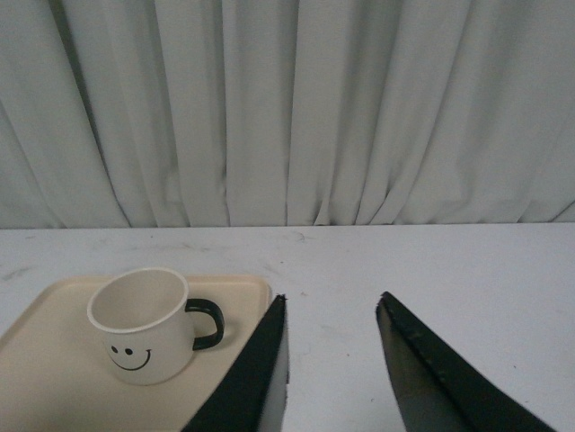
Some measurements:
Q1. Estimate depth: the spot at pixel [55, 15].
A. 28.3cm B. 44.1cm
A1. B. 44.1cm

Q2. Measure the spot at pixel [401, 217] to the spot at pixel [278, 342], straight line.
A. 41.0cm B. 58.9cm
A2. B. 58.9cm

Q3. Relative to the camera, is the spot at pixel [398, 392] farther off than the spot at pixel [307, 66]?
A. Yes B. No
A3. B. No

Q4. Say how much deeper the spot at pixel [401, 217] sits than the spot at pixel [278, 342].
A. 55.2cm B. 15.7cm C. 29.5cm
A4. A. 55.2cm

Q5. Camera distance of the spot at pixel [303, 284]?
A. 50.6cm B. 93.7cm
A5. A. 50.6cm

